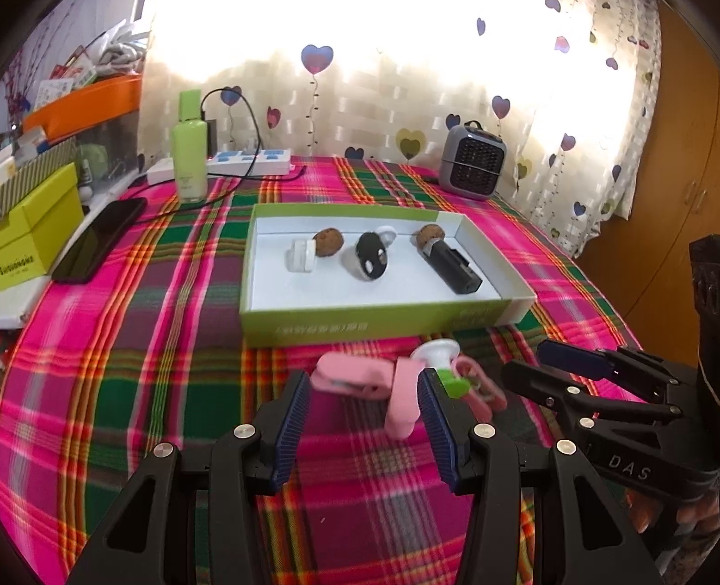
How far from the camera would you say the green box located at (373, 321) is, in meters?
0.186m
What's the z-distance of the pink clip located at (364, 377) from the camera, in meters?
0.155m
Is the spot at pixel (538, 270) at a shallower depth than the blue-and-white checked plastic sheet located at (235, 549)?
I don't see a blue-and-white checked plastic sheet.
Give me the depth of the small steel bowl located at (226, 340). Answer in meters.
I'd need a view that shows the small steel bowl, and this one doesn't.
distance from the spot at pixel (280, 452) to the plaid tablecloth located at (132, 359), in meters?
0.159m
